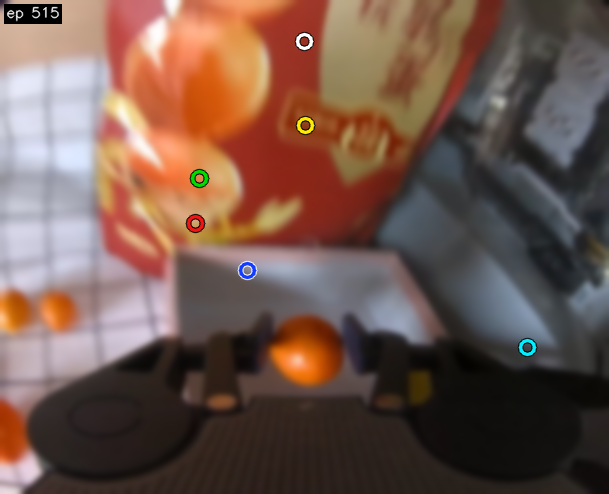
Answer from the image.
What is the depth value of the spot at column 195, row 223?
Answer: ~0.183 metres
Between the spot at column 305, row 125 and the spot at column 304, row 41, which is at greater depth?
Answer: the spot at column 305, row 125
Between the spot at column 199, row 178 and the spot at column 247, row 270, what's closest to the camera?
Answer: the spot at column 199, row 178
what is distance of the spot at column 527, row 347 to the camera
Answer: ~0.176 metres
